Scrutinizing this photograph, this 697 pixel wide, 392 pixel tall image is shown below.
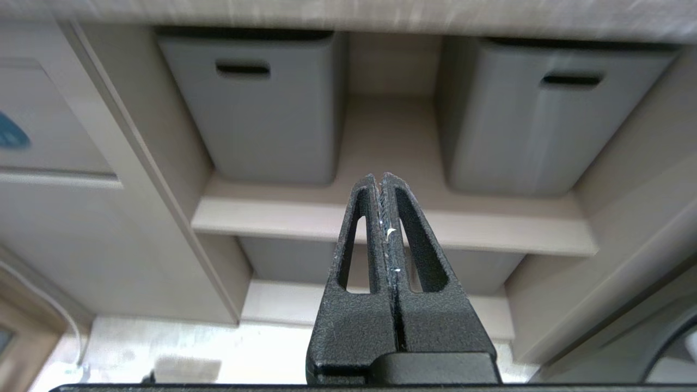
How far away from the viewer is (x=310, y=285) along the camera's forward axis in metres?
0.950

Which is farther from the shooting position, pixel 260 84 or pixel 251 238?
pixel 251 238

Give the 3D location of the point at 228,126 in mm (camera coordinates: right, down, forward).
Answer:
(-189, -110, 551)

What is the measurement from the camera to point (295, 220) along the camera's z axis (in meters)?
0.617

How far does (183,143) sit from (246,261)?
1.355 feet

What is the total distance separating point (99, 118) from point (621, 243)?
73.7 centimetres

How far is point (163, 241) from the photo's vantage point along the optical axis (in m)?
0.618

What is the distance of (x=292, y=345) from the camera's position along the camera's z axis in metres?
0.883

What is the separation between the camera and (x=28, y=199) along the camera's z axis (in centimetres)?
55.4

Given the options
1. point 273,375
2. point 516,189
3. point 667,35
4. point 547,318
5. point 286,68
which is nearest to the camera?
point 667,35

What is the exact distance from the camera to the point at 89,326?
89.0 centimetres

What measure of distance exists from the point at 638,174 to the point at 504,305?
0.533 m

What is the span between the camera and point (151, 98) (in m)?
0.472

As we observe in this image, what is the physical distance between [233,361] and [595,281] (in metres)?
0.791

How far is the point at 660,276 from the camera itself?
19.65 inches

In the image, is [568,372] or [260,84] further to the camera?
[568,372]

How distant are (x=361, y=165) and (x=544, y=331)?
525 millimetres

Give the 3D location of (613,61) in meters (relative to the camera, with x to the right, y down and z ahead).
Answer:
(0.325, -0.166, 0.428)

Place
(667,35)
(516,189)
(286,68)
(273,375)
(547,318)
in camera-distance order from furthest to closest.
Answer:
1. (273,375)
2. (547,318)
3. (516,189)
4. (286,68)
5. (667,35)

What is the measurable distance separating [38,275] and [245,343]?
471 mm

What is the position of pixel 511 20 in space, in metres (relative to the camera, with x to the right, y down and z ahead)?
(0.125, -0.137, 0.272)

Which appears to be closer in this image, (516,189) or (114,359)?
(516,189)

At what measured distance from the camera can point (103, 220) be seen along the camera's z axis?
22.92 inches
